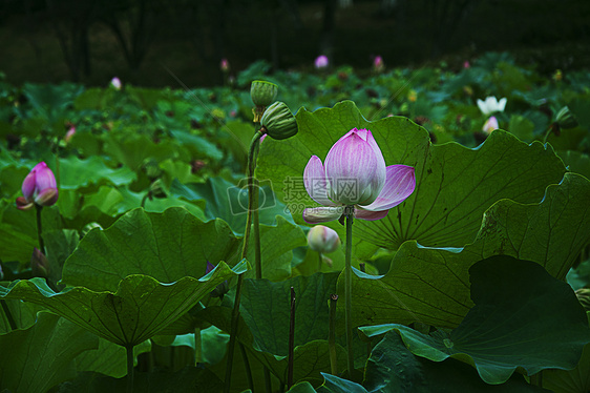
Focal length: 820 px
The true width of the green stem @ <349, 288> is 0.01 m.
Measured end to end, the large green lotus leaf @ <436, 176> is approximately 0.56 m.
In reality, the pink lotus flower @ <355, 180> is 0.17 m wide.
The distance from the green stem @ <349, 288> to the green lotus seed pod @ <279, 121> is 0.31 m.
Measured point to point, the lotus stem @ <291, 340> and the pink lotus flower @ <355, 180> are 0.28 m apart.
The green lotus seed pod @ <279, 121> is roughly 0.06 m across.
